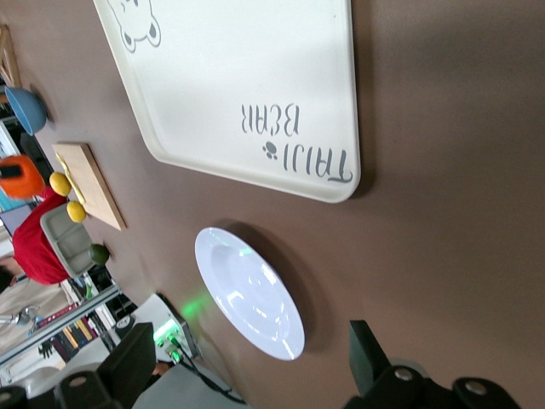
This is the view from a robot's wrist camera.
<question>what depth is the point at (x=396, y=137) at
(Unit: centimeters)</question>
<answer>~24.1 cm</answer>
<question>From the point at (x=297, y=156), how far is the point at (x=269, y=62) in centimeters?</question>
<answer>~8.7 cm</answer>
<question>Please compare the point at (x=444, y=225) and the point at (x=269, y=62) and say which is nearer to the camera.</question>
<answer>The point at (x=444, y=225)</answer>
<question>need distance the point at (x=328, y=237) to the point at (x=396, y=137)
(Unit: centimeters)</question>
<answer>~13.4 cm</answer>
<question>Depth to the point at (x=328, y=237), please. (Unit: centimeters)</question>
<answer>~34.1 cm</answer>
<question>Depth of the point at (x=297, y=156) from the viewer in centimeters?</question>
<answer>~31.6 cm</answer>
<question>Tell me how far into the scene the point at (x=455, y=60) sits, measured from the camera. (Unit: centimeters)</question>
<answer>~19.4 cm</answer>
